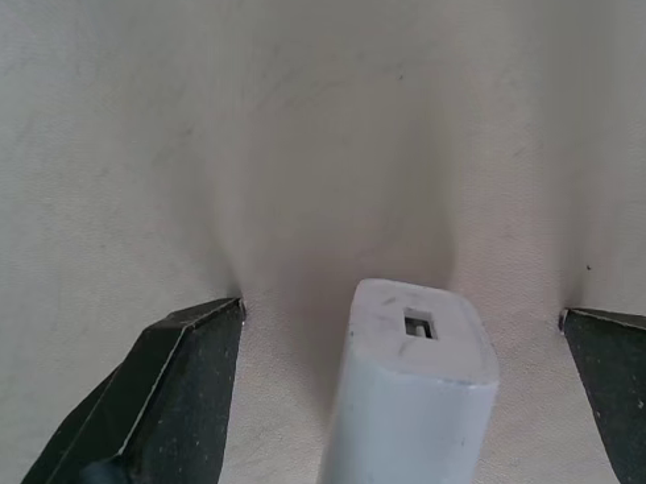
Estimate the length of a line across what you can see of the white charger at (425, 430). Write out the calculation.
Actual size ≈ 2.2 cm
Opposite edges: (333, 413), (481, 441)
Size in pixels = √((481 - 333)² + (441 - 413)²) = 151 px
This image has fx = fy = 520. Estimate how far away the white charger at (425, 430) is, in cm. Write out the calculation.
Depth = focal length · actual size / size in pixels = 520 · 2.2 / 151 = 7.6 cm
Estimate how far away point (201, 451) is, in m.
0.08
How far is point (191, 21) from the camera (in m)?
0.09
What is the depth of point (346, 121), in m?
0.10
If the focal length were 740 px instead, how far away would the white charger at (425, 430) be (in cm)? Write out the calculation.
Depth = focal length · actual size / size in pixels = 740 · 2.2 / 151 = 10.8 cm
